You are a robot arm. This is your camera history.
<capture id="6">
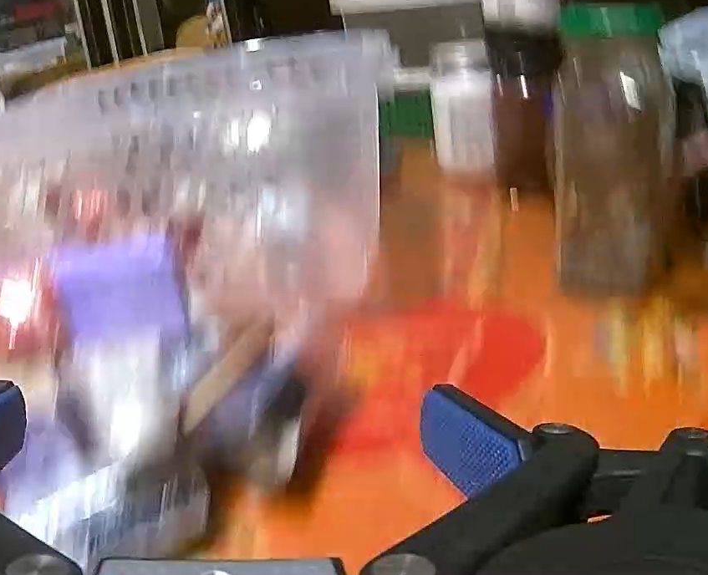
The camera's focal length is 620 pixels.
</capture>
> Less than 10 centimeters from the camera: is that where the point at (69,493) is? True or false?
False
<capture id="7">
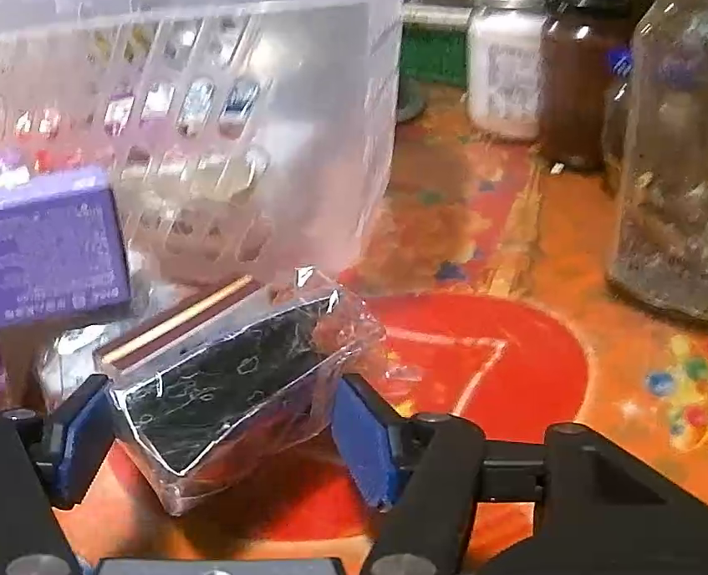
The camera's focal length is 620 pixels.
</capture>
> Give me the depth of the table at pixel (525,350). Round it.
Approx. 23 centimeters
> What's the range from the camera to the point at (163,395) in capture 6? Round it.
Approx. 19 centimeters
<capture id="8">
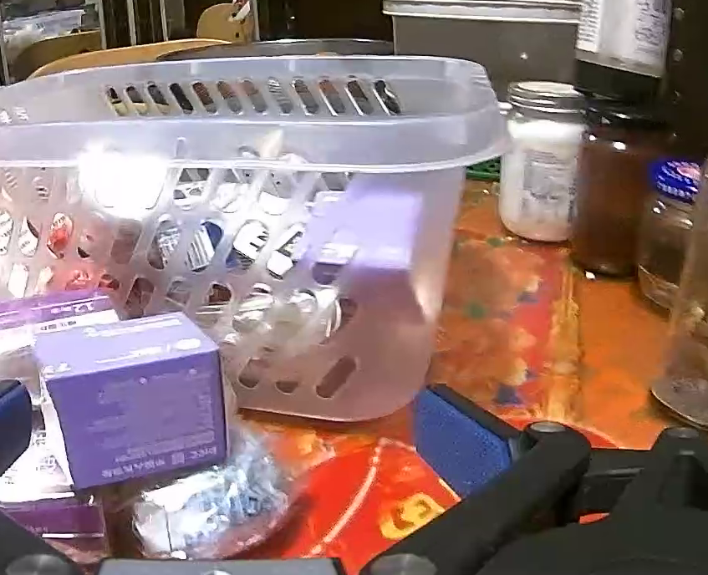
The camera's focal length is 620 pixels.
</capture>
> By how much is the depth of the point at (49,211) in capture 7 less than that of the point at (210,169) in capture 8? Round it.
4 centimeters
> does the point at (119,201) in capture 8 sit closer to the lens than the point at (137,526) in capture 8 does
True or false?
False
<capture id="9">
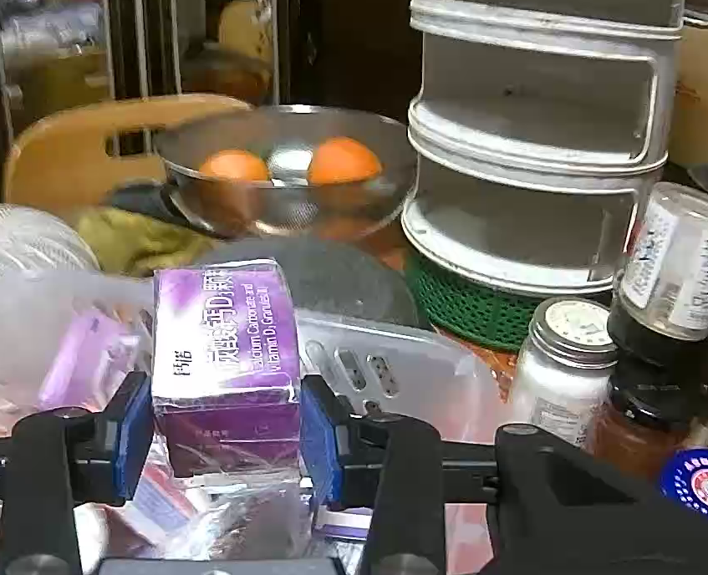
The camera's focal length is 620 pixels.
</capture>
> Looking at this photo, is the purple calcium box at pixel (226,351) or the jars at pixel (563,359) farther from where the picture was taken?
The jars
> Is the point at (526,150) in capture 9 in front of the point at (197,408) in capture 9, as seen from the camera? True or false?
False
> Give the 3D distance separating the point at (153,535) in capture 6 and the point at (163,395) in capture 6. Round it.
Approx. 5 centimeters
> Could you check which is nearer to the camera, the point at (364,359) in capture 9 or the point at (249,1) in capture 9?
The point at (364,359) in capture 9
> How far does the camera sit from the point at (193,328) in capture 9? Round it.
Approx. 14 centimeters
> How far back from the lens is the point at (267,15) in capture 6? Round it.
Approx. 132 centimeters
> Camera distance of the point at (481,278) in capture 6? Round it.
Approx. 36 centimeters
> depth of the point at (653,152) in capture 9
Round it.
Approx. 45 centimeters
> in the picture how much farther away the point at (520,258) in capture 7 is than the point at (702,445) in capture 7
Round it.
Approx. 11 centimeters
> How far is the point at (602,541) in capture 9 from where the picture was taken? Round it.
Approx. 6 centimeters
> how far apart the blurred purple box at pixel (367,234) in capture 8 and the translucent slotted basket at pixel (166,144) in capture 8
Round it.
Approx. 7 centimeters
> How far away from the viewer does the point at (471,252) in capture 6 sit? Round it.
Approx. 39 centimeters
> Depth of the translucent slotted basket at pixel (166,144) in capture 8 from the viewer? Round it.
Approx. 19 centimeters
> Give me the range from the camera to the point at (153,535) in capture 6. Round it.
Approx. 18 centimeters
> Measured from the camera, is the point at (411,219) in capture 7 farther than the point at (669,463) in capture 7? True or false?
True
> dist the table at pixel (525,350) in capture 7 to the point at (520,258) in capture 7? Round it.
Approx. 7 centimeters
